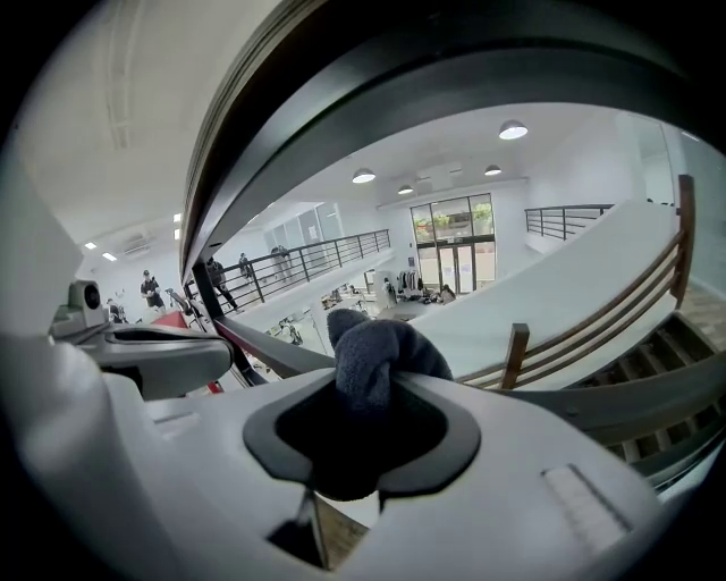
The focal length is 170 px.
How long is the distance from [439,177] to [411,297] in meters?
5.032

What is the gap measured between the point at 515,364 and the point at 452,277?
6.346m

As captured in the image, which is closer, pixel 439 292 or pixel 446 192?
pixel 446 192

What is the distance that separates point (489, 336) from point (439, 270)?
20.510 ft

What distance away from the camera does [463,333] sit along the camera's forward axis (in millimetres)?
1519

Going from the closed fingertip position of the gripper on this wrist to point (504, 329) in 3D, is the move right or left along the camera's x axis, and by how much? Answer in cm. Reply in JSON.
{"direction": "right", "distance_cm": 125.4}

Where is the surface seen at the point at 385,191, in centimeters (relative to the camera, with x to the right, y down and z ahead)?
(73.2, -387.9, 644.5)

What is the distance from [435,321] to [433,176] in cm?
478.3

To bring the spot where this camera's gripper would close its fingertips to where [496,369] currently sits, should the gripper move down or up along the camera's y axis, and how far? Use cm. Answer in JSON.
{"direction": "down", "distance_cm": 79.8}

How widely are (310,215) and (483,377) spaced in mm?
6251

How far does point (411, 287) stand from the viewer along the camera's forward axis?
7.515 m

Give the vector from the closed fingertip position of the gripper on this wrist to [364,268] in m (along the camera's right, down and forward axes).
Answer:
(-0.073, -0.624, 5.385)

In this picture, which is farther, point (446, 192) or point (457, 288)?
point (457, 288)

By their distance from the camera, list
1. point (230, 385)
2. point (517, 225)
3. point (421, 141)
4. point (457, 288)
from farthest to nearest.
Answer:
point (457, 288), point (517, 225), point (421, 141), point (230, 385)

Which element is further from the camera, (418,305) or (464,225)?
(418,305)

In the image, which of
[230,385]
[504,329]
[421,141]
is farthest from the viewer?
[421,141]

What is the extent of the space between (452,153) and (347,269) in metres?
4.795

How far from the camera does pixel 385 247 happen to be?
7362mm

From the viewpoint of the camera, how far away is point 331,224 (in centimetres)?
526.1

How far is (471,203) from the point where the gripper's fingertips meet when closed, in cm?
756.5

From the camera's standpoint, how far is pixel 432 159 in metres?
4.528

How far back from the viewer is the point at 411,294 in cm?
763.1

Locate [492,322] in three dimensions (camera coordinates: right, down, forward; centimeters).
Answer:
(114.4, 33.6, 133.4)

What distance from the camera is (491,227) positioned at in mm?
5549

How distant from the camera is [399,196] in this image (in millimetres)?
6372

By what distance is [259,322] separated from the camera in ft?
8.867

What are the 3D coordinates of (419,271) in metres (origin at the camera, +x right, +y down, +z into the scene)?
(2.342, -0.641, 7.493)
